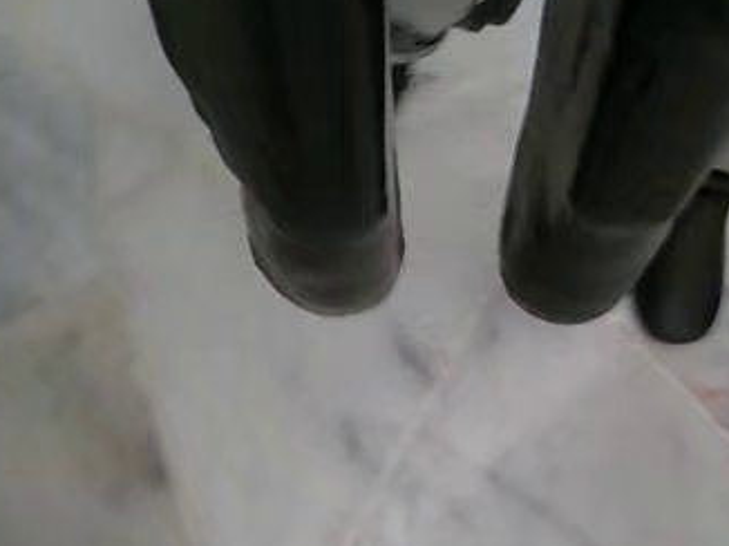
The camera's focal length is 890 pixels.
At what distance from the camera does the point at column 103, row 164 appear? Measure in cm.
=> 62.2
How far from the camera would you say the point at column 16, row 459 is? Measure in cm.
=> 60.0
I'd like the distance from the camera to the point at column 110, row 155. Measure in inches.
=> 24.5
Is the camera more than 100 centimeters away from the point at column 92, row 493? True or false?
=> false
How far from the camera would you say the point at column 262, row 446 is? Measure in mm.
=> 613
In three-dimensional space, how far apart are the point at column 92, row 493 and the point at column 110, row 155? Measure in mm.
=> 228
